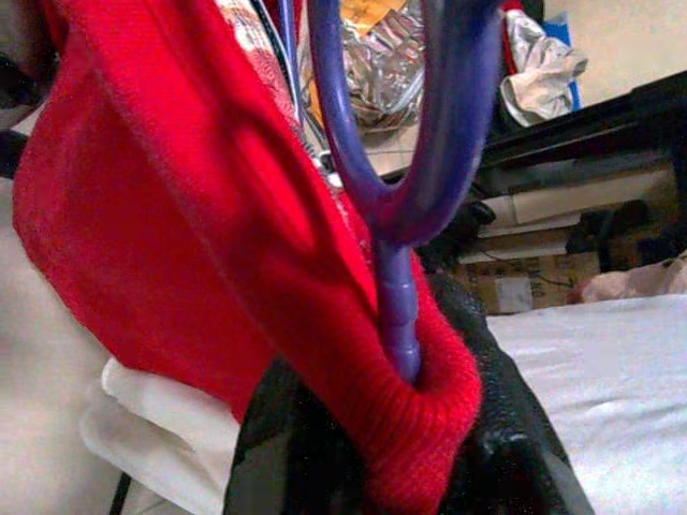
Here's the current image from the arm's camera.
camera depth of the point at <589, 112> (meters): 0.415
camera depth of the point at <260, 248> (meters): 0.062
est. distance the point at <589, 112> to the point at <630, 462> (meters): 0.336
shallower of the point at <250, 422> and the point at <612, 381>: point at <250, 422>
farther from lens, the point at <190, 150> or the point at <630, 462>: point at <630, 462>
